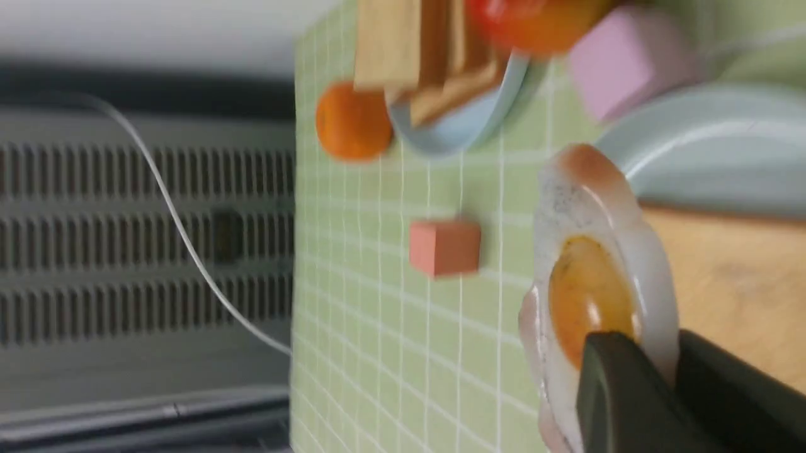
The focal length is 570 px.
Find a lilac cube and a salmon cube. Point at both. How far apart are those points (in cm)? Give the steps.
Lilac cube: at (623, 59), depth ~ 22.5 cm
Salmon cube: at (444, 246), depth ~ 37.0 cm
Gap across the image ~ 9.8 cm
Depth gap = 37.0 - 22.5 = 14.5 cm
Distance = sqrt(gap across the image**2 + depth gap**2) = sqrt(9.8**2 + 14.5**2) = 17.5 cm
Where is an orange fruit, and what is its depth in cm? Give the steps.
Location: (349, 123)
Opposite edges: (351, 81), (357, 160)
Apparent size = sqrt((357 - 351)**2 + (160 - 81)**2) = 79 px
Physical size ~ 6.6 cm
Distance from the camera = focal length * physical size / apparent size = 570 * 6.6 / 79 = 47.6 cm
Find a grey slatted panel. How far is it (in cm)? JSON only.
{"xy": [145, 240], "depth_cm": 87.9}
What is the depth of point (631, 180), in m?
0.26
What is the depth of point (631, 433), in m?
0.08
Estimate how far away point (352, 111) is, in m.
0.47
